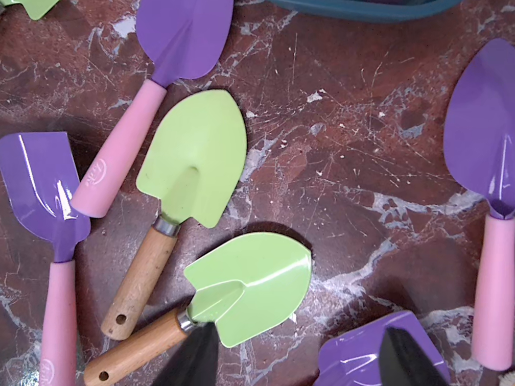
Q: Coming at the glossy purple shovel @ (33, 157) from the side nearest the gripper: is that from the right or left in the image?
A: right
Q: Would a block dropped immediately to the image-left of the purple-bladed small shovel @ (347, 382) crowd the space between the purple-bladed small shovel @ (347, 382) and the glossy purple shovel @ (33, 157)?
A: yes
Q: If I pad the canvas so the purple-bladed small shovel @ (347, 382) ends up centred, which side needs no padding, left or right?
A: left
